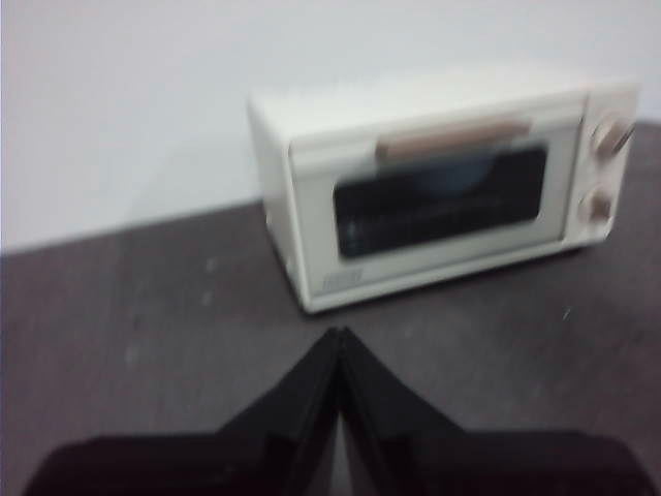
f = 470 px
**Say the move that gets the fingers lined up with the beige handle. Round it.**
The move is 8 centimetres right and 1 centimetre up.

